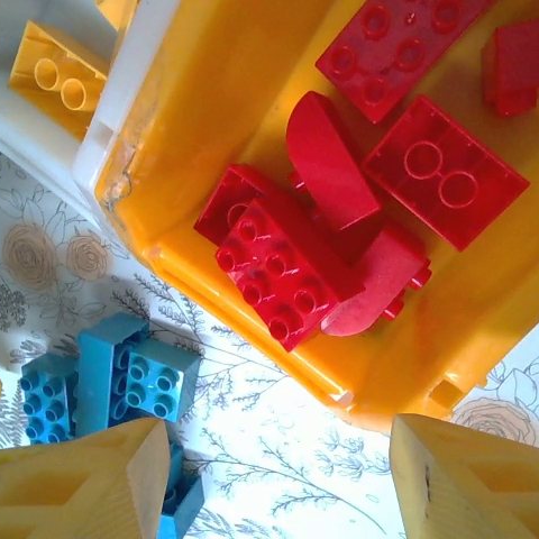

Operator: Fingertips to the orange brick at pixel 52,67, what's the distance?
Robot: Roughly 18.5 cm.
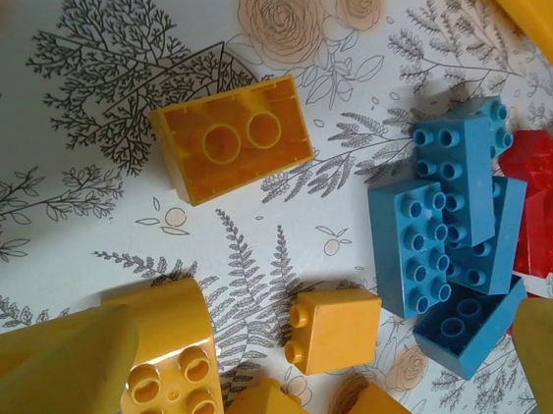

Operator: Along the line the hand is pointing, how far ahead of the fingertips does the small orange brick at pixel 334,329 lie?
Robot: Roughly 5.2 cm.
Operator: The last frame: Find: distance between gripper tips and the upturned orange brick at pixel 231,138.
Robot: Roughly 6.7 cm.
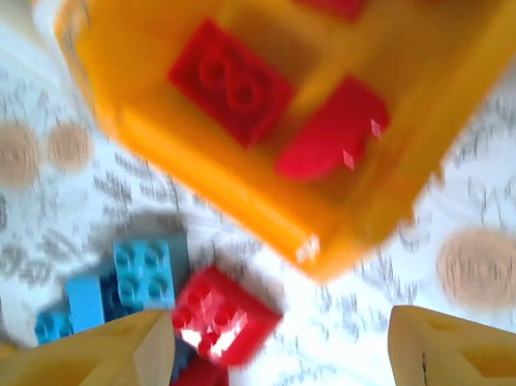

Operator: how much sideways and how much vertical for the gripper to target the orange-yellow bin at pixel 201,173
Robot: Left by 3.0 cm and up by 0.4 cm.
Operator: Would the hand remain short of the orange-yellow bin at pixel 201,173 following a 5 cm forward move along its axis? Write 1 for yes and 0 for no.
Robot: 1
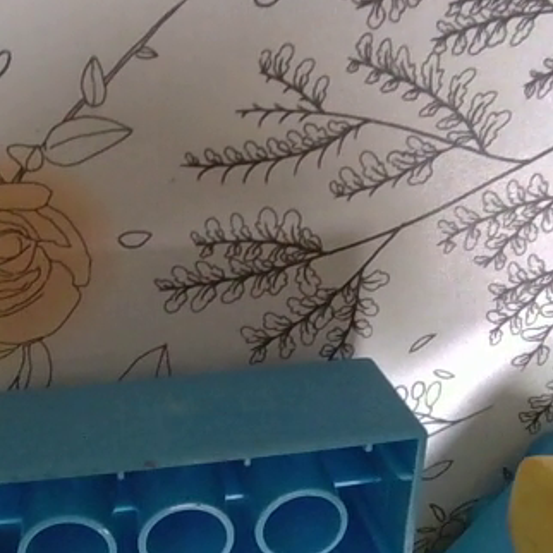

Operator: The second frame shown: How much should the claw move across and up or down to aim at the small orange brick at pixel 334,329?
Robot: Right by 0.5 cm and down by 6.0 cm.
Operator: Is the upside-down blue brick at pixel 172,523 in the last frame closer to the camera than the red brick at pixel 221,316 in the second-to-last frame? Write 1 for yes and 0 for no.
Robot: 1
